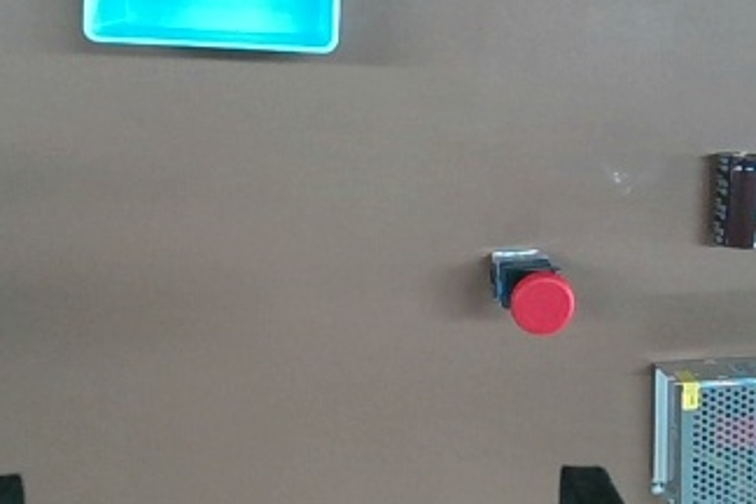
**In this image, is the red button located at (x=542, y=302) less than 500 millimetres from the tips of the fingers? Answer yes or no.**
yes

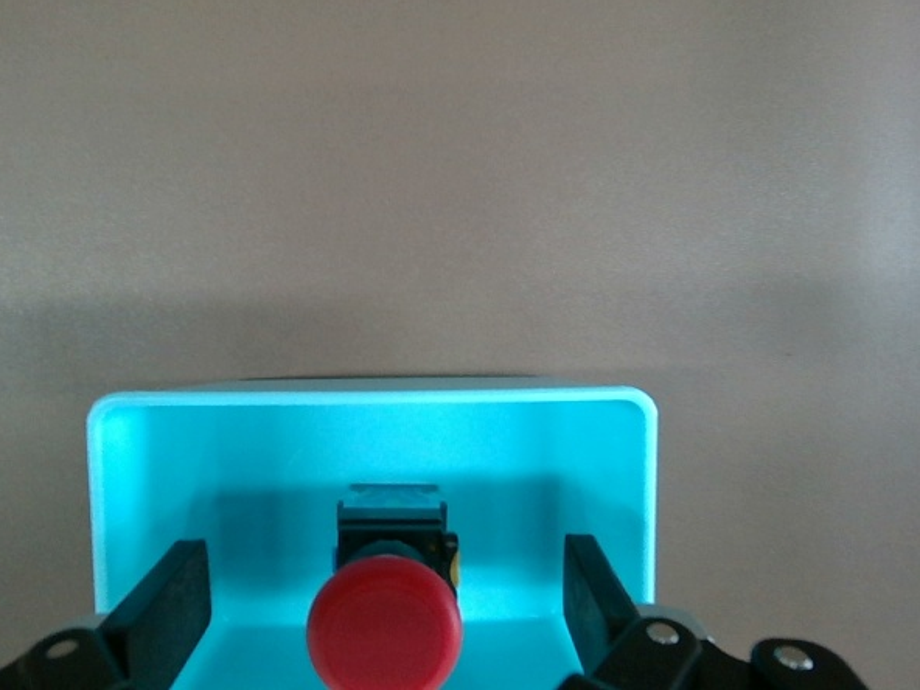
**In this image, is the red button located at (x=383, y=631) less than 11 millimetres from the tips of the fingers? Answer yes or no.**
no

